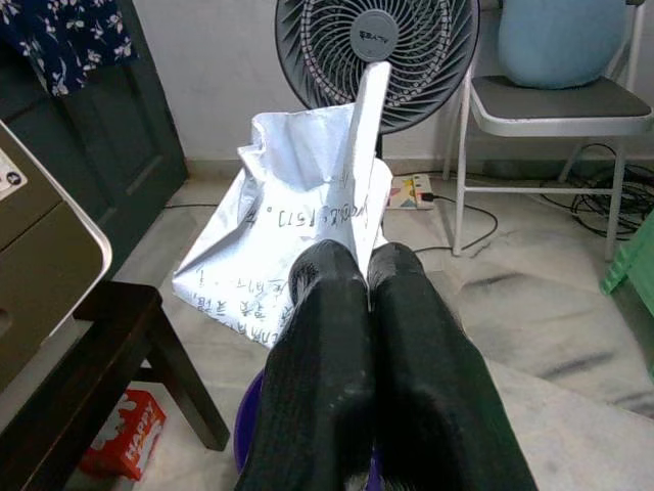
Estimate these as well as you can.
Query: The surface at (69, 67) closer than the surface at (293, 223)? (Y/N)
Result: N
Query: The surface at (293, 223) and the surface at (560, 274): distance? Measure in millimeters.
Result: 1119
Query: Along the camera's viewing axis, how much farther is the surface at (183, 386) than the surface at (451, 16)? Measure in millimeters.
Result: 147
Query: please estimate depth for the surface at (560, 274)
Measure in millimeters.
Result: 1063
Query: Need depth of the surface at (461, 15) from the camera. Measure in millimeters.
Result: 517
Query: What's the z-distance of the surface at (611, 108) from the camera? Measure in millimeters.
Result: 925
Query: how far is it the surface at (183, 386) to the surface at (69, 67)
Measure in millimeters.
Result: 713
